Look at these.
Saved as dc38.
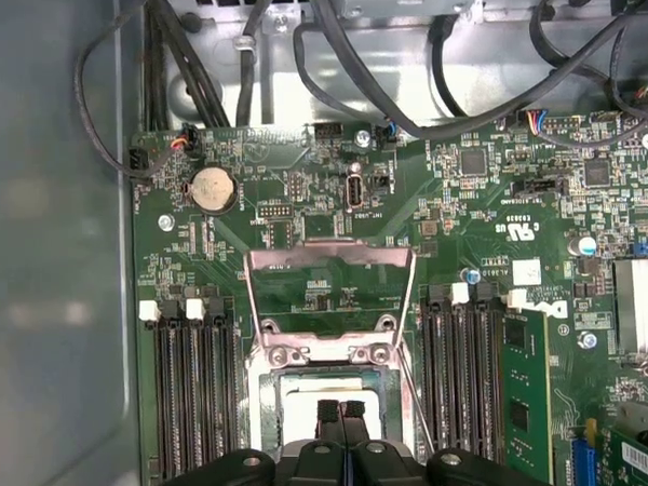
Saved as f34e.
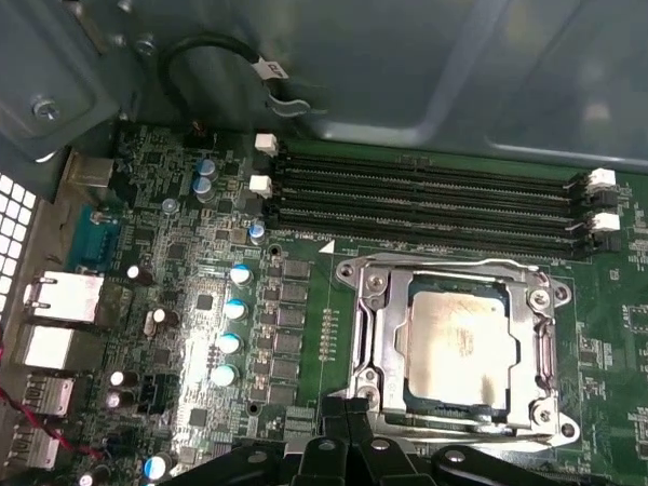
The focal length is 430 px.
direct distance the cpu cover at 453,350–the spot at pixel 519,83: 4.1 in
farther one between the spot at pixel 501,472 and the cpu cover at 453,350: The cpu cover at 453,350
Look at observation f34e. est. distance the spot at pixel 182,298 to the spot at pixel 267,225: 1.9 in
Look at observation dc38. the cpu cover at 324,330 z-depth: 7.8 in
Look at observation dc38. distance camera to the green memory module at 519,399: 7.1 in
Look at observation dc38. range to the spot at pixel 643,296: 7.4 in
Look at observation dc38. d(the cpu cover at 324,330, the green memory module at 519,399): 3.5 in
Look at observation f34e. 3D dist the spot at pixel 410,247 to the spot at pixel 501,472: 4.1 in
